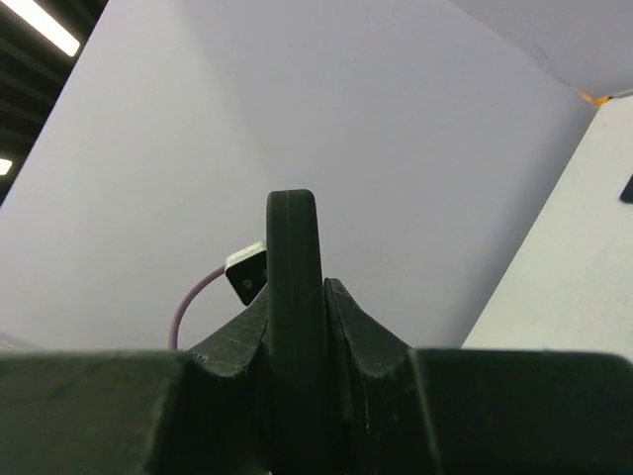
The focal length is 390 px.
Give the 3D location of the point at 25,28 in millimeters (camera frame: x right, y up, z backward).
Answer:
(-1574, 1132, -2098)

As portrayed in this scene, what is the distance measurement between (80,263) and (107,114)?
0.282 meters

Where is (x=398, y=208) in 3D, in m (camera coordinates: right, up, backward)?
(0.172, 0.057, -0.802)

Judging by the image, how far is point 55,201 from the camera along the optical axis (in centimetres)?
70.9

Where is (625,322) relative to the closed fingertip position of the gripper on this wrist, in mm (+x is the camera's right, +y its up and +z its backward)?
(429, -99, -378)

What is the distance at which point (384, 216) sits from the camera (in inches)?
31.47

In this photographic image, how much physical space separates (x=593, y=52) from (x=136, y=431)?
3.073 feet

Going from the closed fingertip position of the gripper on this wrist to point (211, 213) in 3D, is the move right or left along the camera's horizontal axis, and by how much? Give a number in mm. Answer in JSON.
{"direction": "left", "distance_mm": 196}

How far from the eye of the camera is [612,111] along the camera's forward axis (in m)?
0.755

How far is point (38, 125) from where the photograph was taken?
2531 mm

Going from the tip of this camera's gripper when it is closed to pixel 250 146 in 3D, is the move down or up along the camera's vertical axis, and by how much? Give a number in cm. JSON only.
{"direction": "up", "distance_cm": 19.0}

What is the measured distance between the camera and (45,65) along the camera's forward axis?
7.695 ft

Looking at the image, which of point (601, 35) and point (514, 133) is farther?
point (514, 133)

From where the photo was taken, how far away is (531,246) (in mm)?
771

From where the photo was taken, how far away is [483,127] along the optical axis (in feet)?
2.663

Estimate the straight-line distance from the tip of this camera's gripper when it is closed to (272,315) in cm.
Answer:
6.2

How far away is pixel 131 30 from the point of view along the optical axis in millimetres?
700

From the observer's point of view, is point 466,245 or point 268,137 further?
point 466,245

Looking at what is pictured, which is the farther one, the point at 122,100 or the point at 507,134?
the point at 507,134

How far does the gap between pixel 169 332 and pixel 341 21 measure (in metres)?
0.693

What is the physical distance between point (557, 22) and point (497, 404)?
0.880m

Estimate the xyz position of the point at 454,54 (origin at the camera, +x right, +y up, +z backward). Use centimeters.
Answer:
(28.6, 37.0, -78.8)

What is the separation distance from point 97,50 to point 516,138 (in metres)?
0.844

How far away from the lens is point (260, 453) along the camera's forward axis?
72mm

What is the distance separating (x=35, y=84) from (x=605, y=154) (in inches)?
113.41
